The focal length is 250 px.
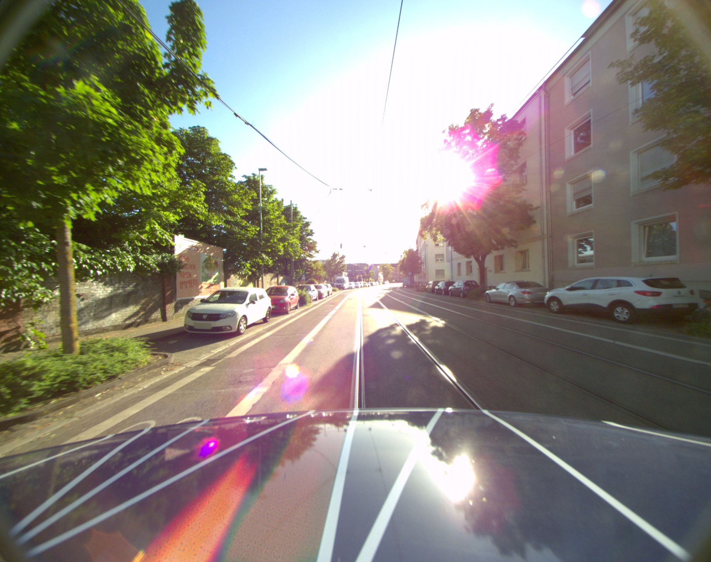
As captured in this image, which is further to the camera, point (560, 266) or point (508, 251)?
point (508, 251)

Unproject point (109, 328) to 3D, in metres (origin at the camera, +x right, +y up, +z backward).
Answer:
(-7.59, -1.35, -7.65)

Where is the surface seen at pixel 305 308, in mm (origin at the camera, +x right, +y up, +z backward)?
(-3527, -1695, -17130)

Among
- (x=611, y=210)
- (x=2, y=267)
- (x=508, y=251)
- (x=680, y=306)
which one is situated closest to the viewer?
(x=2, y=267)

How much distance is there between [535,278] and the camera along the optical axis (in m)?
17.3

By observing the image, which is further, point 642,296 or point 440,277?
point 440,277

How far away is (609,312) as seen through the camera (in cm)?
873

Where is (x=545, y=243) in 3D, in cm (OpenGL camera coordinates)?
(1223, 260, -1621)

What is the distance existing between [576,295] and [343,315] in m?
9.84

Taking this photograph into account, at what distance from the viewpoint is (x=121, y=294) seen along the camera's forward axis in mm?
8066

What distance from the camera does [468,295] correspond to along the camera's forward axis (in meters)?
21.4

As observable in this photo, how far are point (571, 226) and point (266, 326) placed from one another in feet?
57.1

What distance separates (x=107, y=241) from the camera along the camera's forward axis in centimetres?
802

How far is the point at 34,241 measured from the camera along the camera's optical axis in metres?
5.74

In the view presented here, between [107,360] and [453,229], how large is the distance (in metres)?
20.4

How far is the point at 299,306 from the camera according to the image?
16.2 metres

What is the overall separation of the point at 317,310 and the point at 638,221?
16.2 metres

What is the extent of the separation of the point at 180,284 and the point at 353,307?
942 centimetres

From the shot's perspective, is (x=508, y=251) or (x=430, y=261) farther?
(x=430, y=261)

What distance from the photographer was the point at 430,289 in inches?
1224

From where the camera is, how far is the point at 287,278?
85.8 ft

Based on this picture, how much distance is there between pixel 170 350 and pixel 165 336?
1403mm

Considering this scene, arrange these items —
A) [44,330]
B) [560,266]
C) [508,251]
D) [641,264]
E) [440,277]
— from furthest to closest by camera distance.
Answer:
[440,277] > [508,251] > [560,266] > [641,264] > [44,330]
